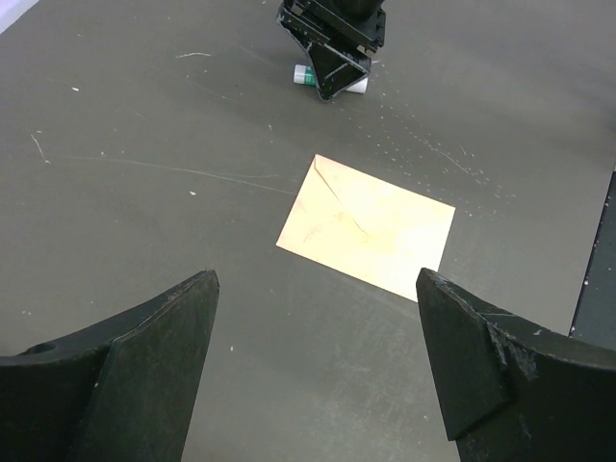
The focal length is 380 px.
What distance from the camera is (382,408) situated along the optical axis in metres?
0.335

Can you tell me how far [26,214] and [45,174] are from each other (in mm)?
45

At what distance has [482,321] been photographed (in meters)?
0.094

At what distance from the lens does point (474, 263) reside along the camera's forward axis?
38.8 cm

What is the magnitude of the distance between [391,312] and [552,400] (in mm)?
303

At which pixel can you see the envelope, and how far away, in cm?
(368, 226), 39.0 cm

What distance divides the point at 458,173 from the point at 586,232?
0.506 feet

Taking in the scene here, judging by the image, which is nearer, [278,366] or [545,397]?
[545,397]

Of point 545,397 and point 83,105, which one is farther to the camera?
point 83,105

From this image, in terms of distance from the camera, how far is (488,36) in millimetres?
496

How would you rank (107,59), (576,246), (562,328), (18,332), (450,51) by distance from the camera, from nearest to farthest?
(18,332), (562,328), (576,246), (107,59), (450,51)

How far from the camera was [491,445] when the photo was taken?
0.290ft

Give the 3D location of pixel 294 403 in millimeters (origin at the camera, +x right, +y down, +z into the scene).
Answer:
(-17, 152, 330)

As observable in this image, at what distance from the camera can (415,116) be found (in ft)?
1.448

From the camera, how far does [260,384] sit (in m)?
0.333

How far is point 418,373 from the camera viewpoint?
0.347 meters

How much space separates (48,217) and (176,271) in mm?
141

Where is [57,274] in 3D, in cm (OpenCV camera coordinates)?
(-24.0, 4.1, 35.0)
